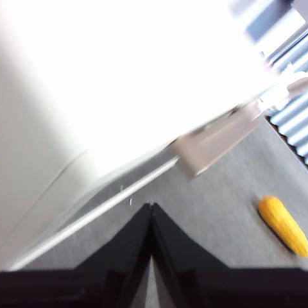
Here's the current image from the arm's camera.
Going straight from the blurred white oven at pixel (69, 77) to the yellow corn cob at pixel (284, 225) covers 53.8 cm.
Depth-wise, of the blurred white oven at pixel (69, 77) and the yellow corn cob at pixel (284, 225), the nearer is the blurred white oven.
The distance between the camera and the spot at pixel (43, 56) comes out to 12.2 cm.
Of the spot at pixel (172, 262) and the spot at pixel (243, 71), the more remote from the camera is the spot at pixel (243, 71).
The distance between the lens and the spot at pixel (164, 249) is 8.9 cm.
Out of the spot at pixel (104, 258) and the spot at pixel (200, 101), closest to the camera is the spot at pixel (104, 258).
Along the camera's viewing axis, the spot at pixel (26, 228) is 15.7 cm out.
